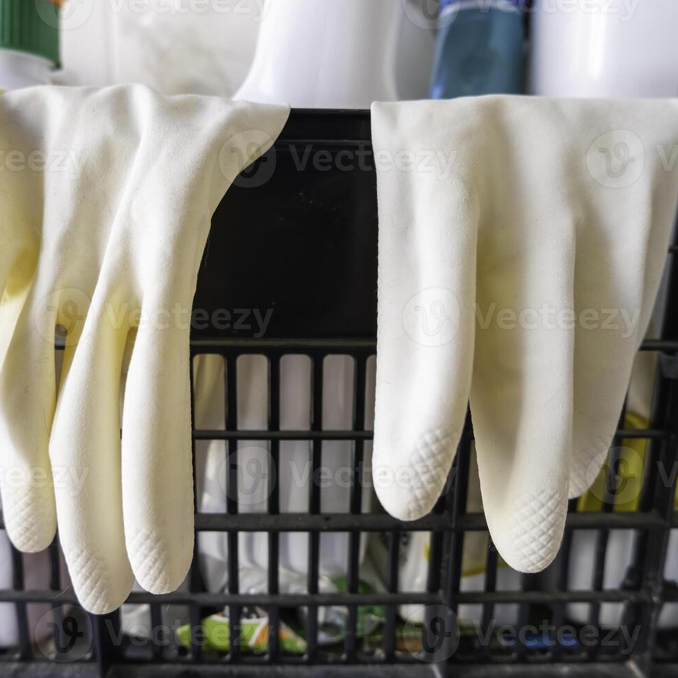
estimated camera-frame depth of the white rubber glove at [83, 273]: 9.8 in.
